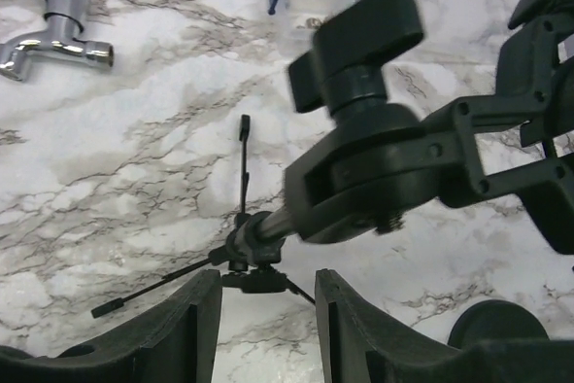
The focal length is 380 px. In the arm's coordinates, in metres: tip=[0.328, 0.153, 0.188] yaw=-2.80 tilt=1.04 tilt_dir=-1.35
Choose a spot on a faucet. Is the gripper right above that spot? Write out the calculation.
Faucet: pixel (58, 42)
Where the gripper would land: (234, 285)
Gap right in the picture: about -0.138 m
Gap up in the picture: about 0.183 m
Picture right, in the arm's axes = (cos(yaw), sin(yaw)) = (cos(-2.80), sin(-2.80)) = (-0.942, -0.335)
Picture up, in the arm's axes = (-sin(yaw), cos(yaw)) = (0.335, -0.942)
Move = gap right * picture right + gap up * picture up = -0.138 * (-0.942, -0.335) + 0.183 * (0.335, -0.942) = (0.191, -0.126) m
Target = tip + move = (0.328, 0.153) + (0.191, -0.126) = (0.519, 0.027) m
Distance to move = sqrt(0.191^2 + (-0.126)^2) = 0.229 m
Lined up (within 0.02 m)? 0.229 >= 0.02, so no
